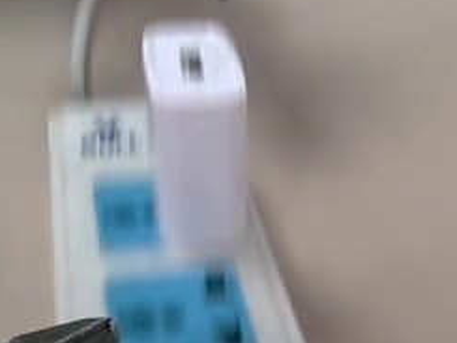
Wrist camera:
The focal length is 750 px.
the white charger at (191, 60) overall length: 0.063 metres
